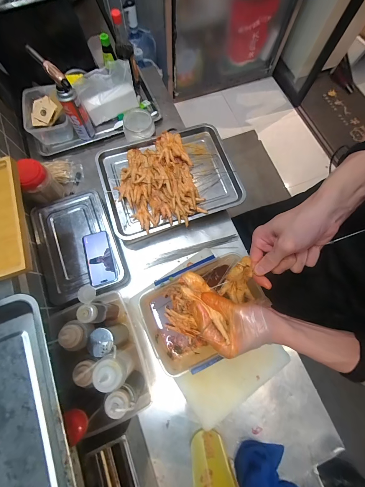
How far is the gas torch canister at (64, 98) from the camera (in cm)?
73.8
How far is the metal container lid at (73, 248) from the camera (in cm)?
65.0
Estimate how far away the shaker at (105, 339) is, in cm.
55.8
